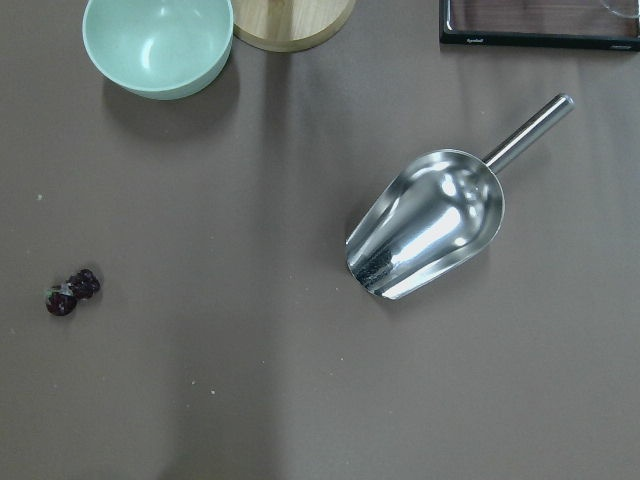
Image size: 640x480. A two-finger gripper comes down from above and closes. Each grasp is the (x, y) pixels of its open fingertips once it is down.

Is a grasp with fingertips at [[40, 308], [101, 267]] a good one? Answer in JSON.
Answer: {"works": true}

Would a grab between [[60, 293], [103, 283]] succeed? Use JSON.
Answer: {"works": false, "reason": "finger_hits_object"}

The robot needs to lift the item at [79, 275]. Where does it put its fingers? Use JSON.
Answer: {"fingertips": [[56, 259], [95, 324]]}

